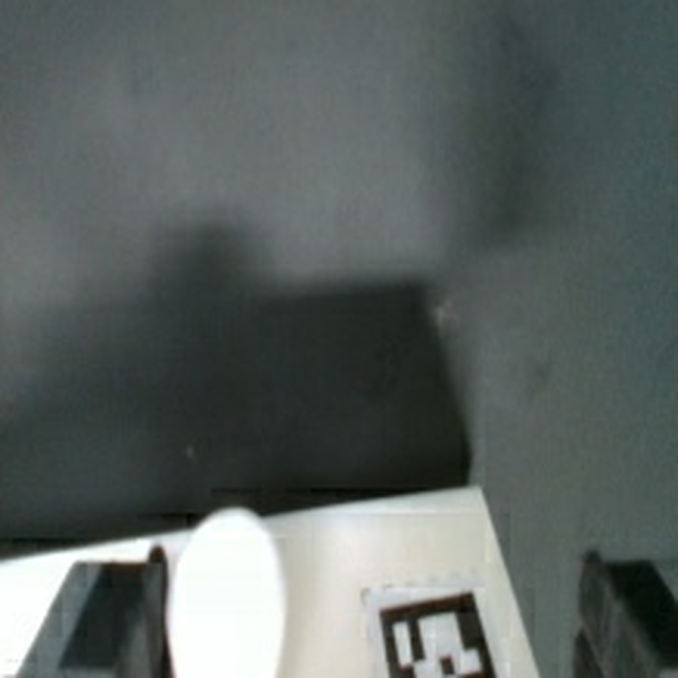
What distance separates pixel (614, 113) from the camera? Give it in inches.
3.6 in
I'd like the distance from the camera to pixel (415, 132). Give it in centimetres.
8.5 cm
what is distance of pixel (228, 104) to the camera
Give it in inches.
3.1 in
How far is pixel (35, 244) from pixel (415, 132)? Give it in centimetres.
6.4 cm
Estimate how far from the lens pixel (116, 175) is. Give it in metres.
0.079 m
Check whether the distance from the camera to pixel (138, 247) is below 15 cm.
yes
